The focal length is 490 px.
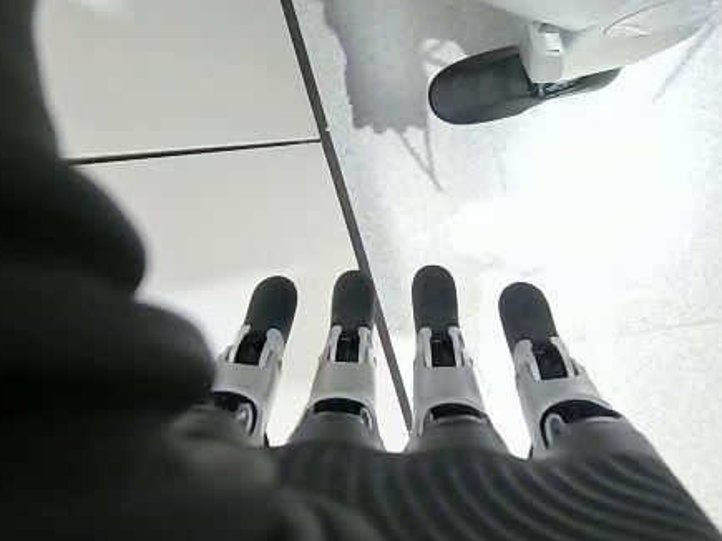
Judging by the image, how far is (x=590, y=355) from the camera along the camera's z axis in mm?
547

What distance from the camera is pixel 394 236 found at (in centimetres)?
57.0

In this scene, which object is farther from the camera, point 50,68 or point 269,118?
point 269,118

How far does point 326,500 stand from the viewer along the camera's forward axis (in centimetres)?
5.9

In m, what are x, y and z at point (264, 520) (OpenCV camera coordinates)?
(-0.011, 0.028, 0.053)

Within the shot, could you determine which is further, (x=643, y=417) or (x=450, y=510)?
(x=643, y=417)

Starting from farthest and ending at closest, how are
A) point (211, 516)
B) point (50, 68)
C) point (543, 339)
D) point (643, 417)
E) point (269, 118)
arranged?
point (643, 417) → point (269, 118) → point (50, 68) → point (543, 339) → point (211, 516)

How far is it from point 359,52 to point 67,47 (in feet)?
1.178

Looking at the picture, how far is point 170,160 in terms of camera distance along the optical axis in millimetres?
278

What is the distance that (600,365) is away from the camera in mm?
546

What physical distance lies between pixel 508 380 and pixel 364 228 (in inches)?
9.75

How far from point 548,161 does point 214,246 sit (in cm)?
36.8

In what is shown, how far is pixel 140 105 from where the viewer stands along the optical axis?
26.4cm

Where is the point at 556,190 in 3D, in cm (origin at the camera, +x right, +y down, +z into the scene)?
(20.3, -8.4, 51.8)

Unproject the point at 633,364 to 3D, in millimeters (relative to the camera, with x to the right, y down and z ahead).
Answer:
(297, 102, 536)

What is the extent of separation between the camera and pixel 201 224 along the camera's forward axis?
29.1cm

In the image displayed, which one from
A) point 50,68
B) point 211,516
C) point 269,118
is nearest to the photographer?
point 211,516

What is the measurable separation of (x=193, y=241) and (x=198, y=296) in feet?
0.105

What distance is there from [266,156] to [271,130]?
2.7 cm

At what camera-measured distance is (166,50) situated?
29.4 centimetres

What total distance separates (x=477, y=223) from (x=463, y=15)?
20.7 centimetres

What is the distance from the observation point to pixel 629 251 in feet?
1.684

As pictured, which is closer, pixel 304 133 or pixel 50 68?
pixel 50 68
